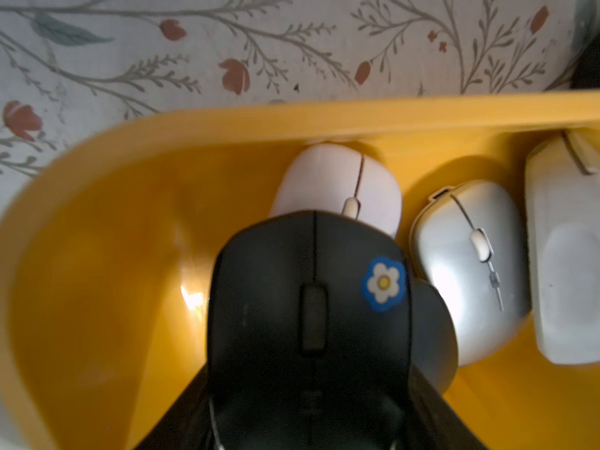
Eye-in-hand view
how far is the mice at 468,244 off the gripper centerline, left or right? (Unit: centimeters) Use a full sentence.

The side offset from the fingertips to the mice at 468,244 works out to 7.3 centimeters right.

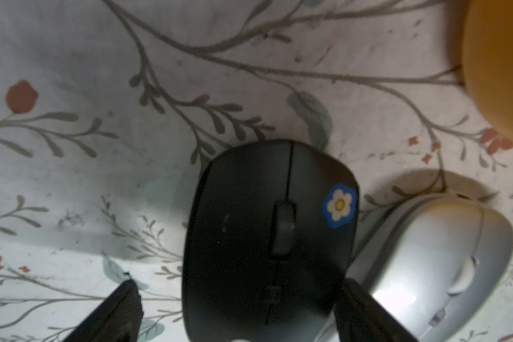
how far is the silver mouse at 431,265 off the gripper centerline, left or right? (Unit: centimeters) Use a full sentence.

The side offset from the fingertips to the silver mouse at 431,265 works out to 6.9 centimeters right.

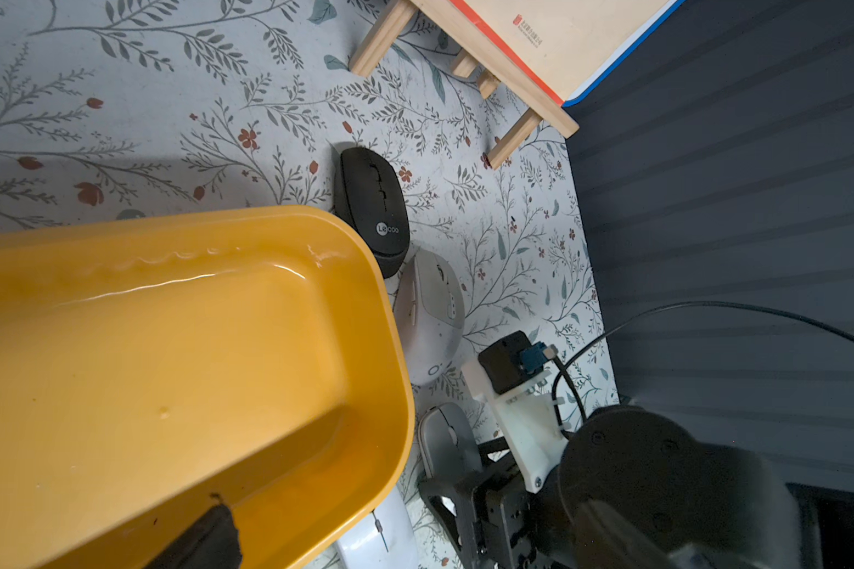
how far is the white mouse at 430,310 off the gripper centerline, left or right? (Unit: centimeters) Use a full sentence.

The side offset from the fingertips to the white mouse at 430,310 works out to 2.2 centimeters right.

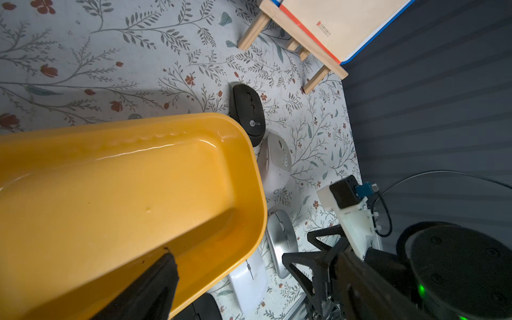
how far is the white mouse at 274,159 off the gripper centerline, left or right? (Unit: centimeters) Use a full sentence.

The side offset from the fingertips to the white mouse at 274,159 works out to 3.1 centimeters right.

